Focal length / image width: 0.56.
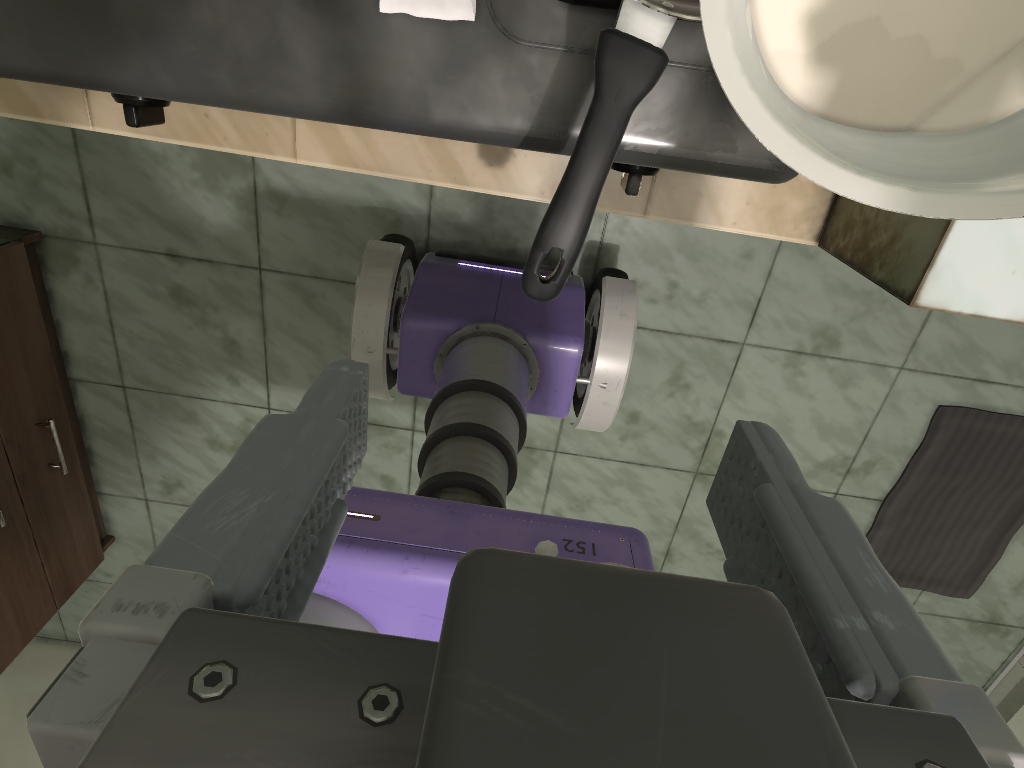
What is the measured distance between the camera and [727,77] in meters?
0.27

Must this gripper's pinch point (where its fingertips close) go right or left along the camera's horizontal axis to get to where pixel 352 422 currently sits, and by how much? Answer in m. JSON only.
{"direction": "left", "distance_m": 0.047}

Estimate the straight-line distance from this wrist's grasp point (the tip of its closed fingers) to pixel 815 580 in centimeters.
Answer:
7.3

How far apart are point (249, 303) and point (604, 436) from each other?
983 millimetres

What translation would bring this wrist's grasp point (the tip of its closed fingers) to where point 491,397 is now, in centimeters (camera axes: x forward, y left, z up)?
(73.5, 4.0, -0.7)

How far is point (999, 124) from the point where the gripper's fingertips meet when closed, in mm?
313

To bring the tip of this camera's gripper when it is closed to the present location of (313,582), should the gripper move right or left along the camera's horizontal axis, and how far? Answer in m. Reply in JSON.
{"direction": "left", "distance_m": 0.048}

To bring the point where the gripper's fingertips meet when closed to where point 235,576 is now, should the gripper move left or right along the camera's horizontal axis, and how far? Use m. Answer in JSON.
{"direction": "left", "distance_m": 0.050}

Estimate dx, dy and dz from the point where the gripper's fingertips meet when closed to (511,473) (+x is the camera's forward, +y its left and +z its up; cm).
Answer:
(67.6, 1.0, -11.3)

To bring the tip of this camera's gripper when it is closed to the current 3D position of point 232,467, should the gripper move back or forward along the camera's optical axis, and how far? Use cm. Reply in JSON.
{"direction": "back", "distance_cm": 5.1}

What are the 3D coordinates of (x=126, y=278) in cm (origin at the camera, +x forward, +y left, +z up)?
(145.9, 95.7, 26.2)

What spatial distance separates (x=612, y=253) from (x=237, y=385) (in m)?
1.05

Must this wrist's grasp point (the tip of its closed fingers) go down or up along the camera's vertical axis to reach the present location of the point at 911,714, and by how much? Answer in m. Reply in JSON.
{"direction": "down", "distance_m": 0.026}

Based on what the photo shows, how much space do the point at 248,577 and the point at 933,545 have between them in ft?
6.93

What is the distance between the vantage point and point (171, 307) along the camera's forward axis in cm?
149.0

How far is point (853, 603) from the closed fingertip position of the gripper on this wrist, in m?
0.08

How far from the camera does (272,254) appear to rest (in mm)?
1410

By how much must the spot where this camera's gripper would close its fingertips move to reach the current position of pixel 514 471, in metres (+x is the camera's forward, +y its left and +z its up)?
(0.674, 0.005, -0.110)

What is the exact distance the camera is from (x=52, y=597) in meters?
1.61

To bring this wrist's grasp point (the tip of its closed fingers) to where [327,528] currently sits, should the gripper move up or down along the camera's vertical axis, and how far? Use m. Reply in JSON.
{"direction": "down", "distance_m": 0.018}
